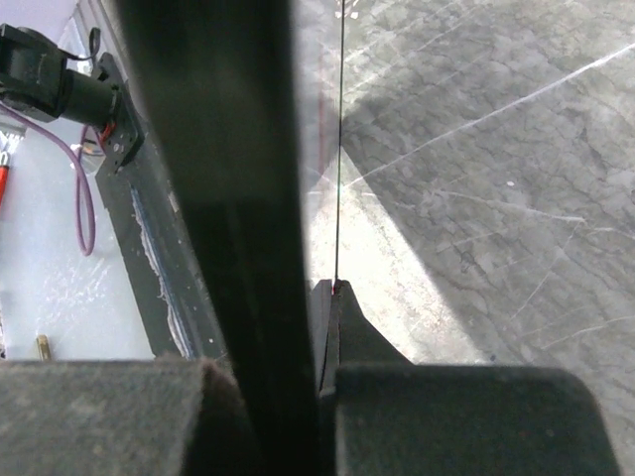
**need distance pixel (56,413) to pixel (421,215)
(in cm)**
Best guess: 27.8cm.

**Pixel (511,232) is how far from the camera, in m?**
0.254m or so.

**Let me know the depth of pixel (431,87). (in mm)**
302mm or so.

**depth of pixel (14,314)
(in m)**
The camera is 0.754m from pixel (14,314).

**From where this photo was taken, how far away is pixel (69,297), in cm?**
Roughly 62.7cm.

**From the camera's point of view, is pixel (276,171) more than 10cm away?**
No

